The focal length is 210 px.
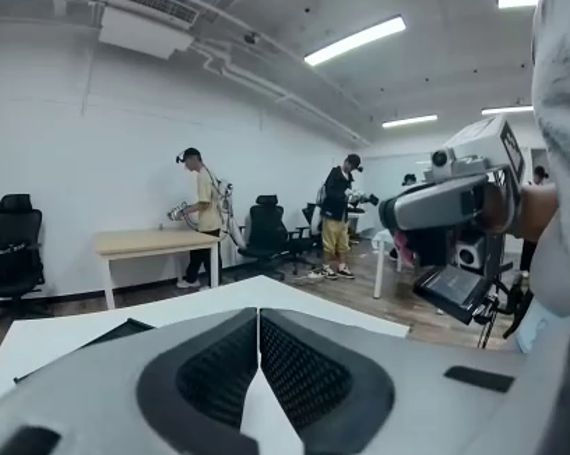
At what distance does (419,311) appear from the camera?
207.8 cm

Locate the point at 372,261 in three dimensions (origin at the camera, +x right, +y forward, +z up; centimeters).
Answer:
(163.9, 390.5, -65.3)

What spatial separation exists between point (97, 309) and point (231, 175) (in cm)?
239.9

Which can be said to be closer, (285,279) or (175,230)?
(175,230)

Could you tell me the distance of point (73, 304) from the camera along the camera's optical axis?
149.0 centimetres

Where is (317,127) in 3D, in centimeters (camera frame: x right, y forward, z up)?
(81.3, 464.5, 232.6)

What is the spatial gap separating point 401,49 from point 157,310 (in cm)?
457.5

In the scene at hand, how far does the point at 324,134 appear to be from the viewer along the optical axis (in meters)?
4.90

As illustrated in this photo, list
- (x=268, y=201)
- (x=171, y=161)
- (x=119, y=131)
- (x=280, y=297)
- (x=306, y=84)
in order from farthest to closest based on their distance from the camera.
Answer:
(x=306, y=84), (x=268, y=201), (x=171, y=161), (x=119, y=131), (x=280, y=297)

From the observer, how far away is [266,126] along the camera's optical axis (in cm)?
338.7

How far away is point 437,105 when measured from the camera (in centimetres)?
451.5

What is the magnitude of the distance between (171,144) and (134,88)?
81.3 centimetres

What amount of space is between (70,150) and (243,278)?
262.7 cm

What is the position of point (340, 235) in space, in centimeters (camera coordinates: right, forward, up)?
(80.7, 309.4, -11.7)

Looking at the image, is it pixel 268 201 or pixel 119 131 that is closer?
pixel 119 131

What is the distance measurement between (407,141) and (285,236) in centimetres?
468.1

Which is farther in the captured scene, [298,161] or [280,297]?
[298,161]

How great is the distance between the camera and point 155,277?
2.29 metres

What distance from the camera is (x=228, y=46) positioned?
1.98 metres

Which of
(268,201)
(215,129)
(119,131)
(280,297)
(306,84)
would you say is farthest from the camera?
(306,84)

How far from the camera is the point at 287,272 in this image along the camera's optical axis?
10.528 ft

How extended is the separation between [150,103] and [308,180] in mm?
3307

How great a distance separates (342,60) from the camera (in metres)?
3.17
